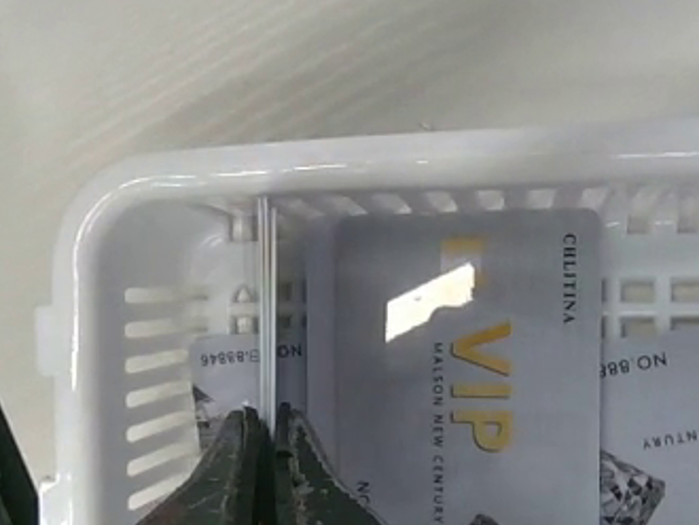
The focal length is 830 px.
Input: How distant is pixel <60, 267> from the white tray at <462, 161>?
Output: 7.6 cm
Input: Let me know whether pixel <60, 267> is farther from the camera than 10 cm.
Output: yes
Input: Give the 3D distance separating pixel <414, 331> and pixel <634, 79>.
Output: 6.8 cm
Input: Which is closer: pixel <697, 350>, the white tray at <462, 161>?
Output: the white tray at <462, 161>
